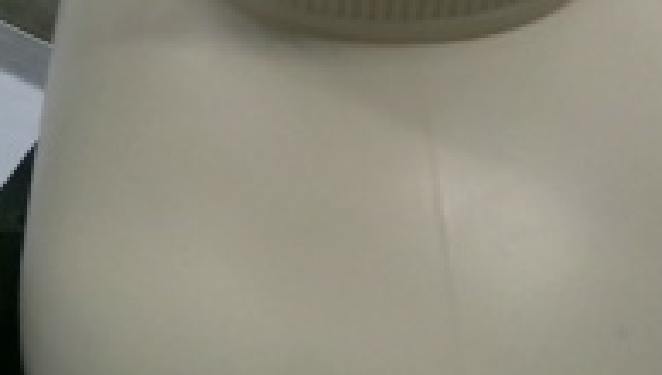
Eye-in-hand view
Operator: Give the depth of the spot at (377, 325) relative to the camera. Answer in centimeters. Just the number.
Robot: 6.1
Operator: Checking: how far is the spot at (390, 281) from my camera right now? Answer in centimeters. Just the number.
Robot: 6.2
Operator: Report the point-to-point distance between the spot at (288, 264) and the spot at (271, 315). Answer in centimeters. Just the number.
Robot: 0.4
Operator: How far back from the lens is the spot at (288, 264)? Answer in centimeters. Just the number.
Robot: 6.3
